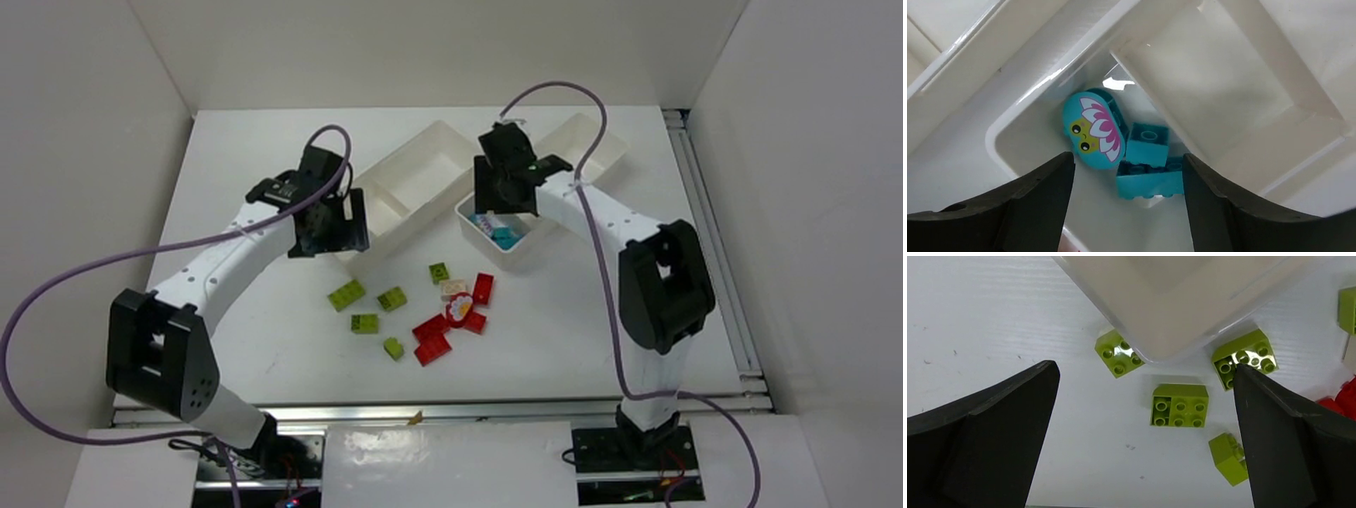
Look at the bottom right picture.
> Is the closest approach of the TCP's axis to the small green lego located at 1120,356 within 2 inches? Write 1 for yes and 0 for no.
0
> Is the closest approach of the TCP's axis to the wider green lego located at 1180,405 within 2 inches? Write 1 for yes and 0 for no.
0
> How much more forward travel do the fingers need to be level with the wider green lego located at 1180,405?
4.5 centimeters.
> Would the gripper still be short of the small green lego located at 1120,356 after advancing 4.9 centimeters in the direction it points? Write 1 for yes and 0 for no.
1
